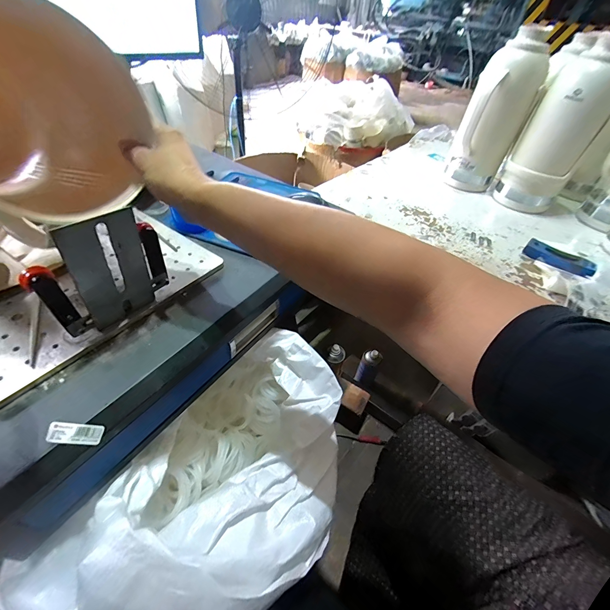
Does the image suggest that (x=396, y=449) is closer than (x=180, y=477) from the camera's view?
No

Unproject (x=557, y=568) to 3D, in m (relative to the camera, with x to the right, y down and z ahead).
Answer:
(0.307, 0.320, 0.364)

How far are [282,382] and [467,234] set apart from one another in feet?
1.934

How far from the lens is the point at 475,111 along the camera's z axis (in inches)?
33.08

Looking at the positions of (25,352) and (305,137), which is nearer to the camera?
(25,352)

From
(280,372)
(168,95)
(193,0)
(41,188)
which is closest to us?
(41,188)

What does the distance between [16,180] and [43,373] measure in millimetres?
275

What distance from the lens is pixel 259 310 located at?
432 millimetres

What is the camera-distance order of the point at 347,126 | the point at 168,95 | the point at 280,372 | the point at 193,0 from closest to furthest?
the point at 280,372, the point at 193,0, the point at 347,126, the point at 168,95

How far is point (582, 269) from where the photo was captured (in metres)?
0.643

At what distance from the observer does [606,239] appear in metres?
0.743

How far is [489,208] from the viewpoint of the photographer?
89.7 cm

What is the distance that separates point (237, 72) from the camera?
135.3 cm

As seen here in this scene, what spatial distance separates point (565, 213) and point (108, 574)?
4.032 ft

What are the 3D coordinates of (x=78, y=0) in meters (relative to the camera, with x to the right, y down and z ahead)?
(-0.514, -0.690, 0.680)

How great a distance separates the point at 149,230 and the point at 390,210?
61.5 cm

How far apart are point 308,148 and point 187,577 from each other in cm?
176.9

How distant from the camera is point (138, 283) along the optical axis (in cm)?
34.5

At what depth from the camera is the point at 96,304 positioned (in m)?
0.314

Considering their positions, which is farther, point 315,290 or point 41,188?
point 41,188

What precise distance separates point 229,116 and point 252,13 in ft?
1.252

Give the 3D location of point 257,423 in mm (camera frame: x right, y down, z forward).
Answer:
(-80, 201, 510)

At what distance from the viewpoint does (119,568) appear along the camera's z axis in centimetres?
24.0
